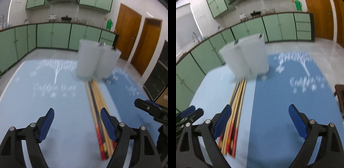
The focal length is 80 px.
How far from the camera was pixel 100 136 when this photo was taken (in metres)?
0.143

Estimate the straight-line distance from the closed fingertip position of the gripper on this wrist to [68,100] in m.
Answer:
0.078

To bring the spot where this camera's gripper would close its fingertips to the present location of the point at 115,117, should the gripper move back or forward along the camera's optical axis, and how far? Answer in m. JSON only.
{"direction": "back", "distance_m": 0.039}

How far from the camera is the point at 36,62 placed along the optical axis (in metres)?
0.306

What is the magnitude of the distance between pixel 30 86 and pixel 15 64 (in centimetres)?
152.3

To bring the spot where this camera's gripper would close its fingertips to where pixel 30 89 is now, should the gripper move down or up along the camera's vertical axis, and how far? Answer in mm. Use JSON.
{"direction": "up", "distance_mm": 25}

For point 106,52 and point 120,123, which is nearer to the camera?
point 120,123

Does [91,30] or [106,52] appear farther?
[91,30]

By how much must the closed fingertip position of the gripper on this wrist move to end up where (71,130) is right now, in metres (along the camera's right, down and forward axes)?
(-0.013, 0.056, 0.016)

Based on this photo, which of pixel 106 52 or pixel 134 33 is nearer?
pixel 106 52

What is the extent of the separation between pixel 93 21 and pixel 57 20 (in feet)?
3.375

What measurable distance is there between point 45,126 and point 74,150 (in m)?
0.092

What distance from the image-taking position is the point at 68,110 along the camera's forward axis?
7.06 inches

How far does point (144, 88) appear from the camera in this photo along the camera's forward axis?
1386 millimetres

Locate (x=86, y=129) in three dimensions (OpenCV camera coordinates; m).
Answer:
(0.007, 0.099, 0.152)

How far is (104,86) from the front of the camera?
0.277m

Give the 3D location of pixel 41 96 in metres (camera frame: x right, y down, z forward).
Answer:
(-0.113, 0.032, 0.189)

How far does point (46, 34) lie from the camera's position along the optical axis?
5.187ft

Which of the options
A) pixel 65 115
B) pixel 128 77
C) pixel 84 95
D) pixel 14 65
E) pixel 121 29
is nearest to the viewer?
pixel 65 115

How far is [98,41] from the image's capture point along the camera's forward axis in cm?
176.5

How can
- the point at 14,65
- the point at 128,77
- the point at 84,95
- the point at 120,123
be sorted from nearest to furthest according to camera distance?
the point at 120,123 → the point at 84,95 → the point at 128,77 → the point at 14,65

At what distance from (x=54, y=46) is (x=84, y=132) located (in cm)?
217.1

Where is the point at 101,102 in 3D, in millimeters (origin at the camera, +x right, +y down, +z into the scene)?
(49, 51, 211)

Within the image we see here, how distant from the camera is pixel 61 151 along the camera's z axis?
105 mm

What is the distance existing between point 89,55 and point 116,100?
166mm

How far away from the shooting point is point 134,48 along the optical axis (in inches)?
87.55

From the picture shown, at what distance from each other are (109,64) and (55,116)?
0.245m
